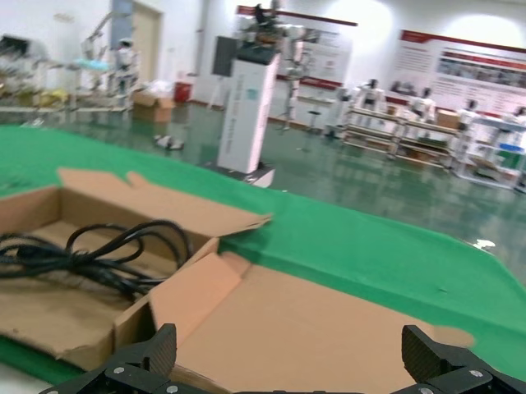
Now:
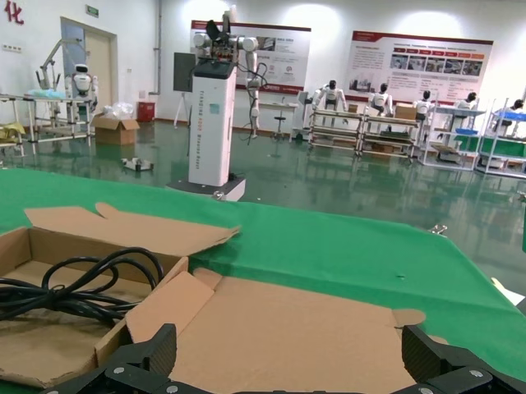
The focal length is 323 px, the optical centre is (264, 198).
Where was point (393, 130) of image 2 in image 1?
[431, 137]
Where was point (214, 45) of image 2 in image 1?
[260, 30]
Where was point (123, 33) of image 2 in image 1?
[170, 12]
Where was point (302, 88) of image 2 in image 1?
[341, 84]
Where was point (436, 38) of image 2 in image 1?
[491, 46]
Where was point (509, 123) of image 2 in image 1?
out of view
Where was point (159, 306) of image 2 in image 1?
[185, 287]
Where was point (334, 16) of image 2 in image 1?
[385, 13]
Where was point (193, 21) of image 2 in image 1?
[239, 6]
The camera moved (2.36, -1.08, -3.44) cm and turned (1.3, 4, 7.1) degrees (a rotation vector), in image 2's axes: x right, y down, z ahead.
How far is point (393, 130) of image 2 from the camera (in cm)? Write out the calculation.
In image 1: (431, 137)
Lens distortion: small
Without the rotation = (431, 137) rotated by (-1.3, -4, -7.1) degrees = (395, 128)
Parallax in x = 395 - 393 = 2 px, too small to triangulate
Depth ~ 606.6 cm
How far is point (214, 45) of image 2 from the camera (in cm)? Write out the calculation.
In image 1: (260, 30)
Lens distortion: small
Without the rotation = (260, 30) rotated by (-1.3, -4, -7.1) degrees = (217, 41)
Parallax in y = 41 - 45 = -4 px, too small to triangulate
Depth ~ 246.5 cm
